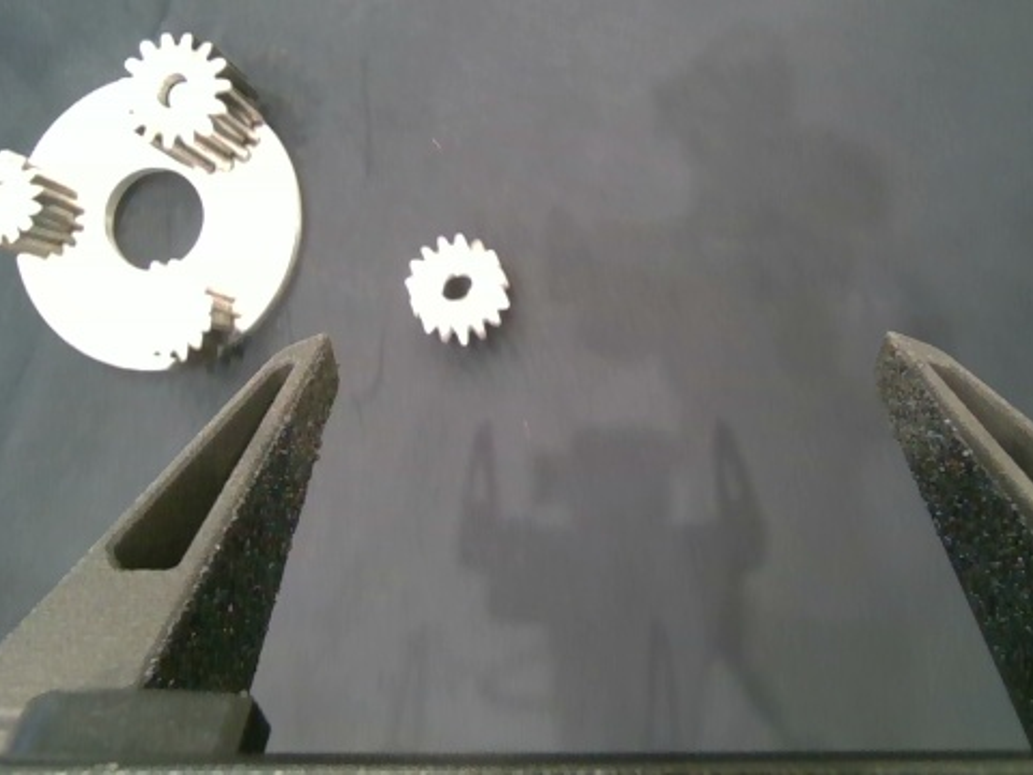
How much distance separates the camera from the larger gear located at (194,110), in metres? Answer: Approximately 0.301 metres
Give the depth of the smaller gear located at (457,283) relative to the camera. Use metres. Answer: Approximately 0.306 metres
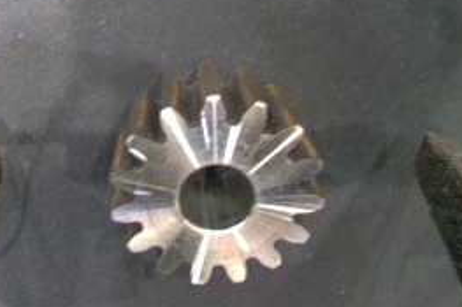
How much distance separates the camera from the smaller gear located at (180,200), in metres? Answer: Approximately 0.107 metres
